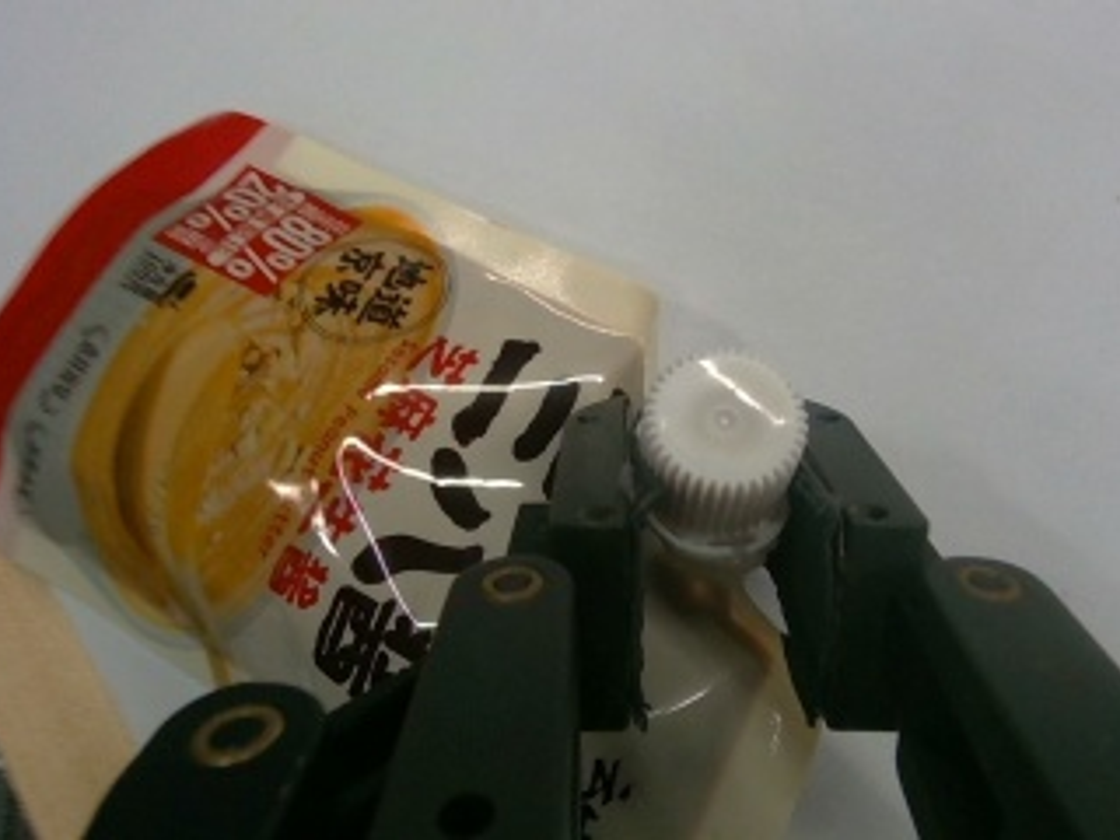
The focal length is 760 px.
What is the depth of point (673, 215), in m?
0.145
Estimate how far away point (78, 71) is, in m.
0.175
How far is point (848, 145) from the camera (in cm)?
14.6
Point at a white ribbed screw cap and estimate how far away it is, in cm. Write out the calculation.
Pixel: (722, 428)
Edges: (689, 558), (740, 355)
Span in the image = √((740 - 689)² + (558 - 355)²) = 209 px
Actual span ≈ 2.5 cm
Depth = focal length × actual span / span in the image = 760 × 2.5 / 209 = 9.1 cm
